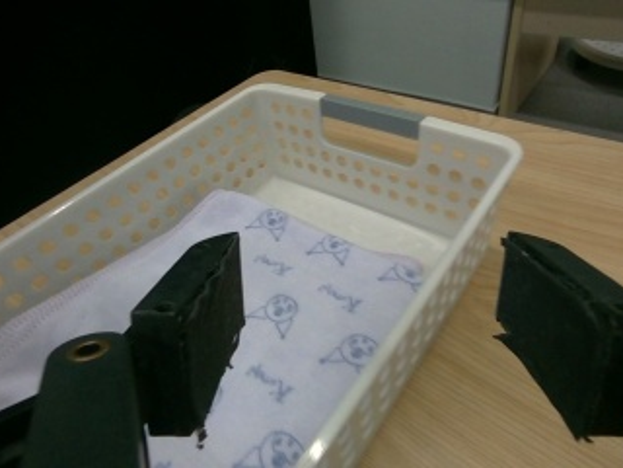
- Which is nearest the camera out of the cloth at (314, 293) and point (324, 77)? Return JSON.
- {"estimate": "cloth at (314, 293)"}
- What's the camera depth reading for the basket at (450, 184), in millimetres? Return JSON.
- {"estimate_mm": 262}
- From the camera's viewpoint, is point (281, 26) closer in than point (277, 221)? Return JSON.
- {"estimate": false}
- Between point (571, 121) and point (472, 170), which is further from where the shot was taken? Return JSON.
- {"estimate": "point (571, 121)"}
